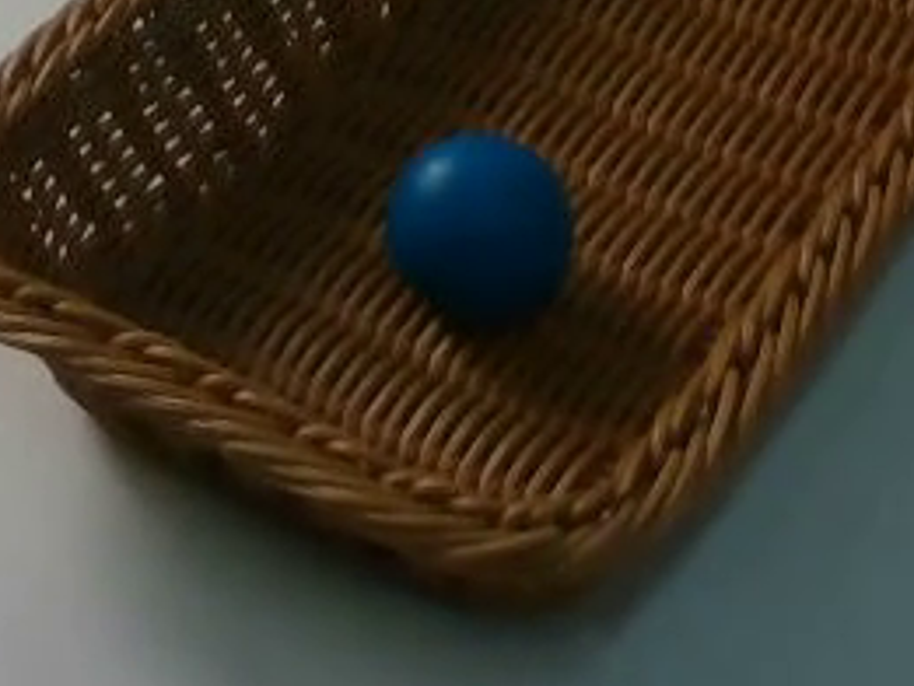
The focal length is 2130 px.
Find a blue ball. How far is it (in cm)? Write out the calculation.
Pixel: (481, 211)
Endpoints: (479, 134), (479, 327)
Size in the image = 327 - 134 = 193 px
True size ~ 4.4 cm
Distance = focal length * true size / size in the image = 2130 * 4.4 / 193 = 48.6 cm
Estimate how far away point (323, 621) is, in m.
0.456
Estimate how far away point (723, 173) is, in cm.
53.5
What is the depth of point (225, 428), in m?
0.417
